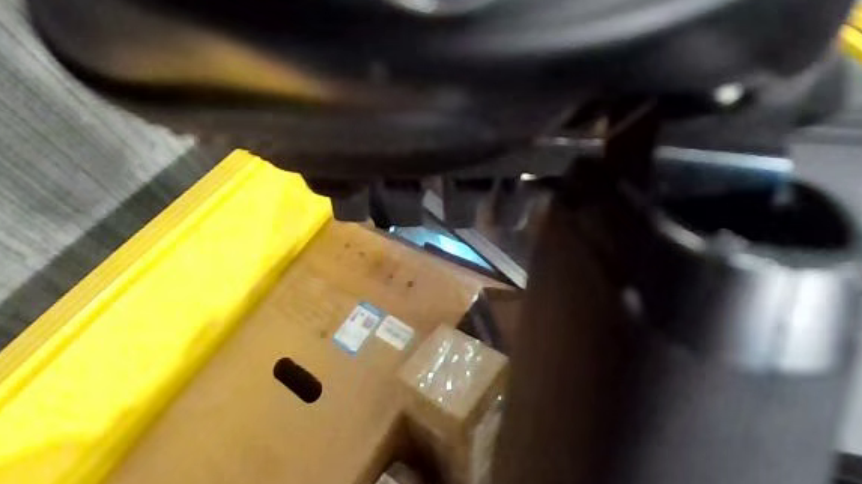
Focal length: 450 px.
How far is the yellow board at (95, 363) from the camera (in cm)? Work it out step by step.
True span: about 17.0 cm
Opposite edges: (42, 317), (156, 416)
Span in the image = sqrt((156 - 42)^2 + (416 - 317)^2) = 151 px
Distance = focal length * true span / span in the image = 450 * 17.0 / 151 = 50.7 cm
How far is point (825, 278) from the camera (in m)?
0.041
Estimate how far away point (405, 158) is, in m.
0.065
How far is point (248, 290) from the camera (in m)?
0.583
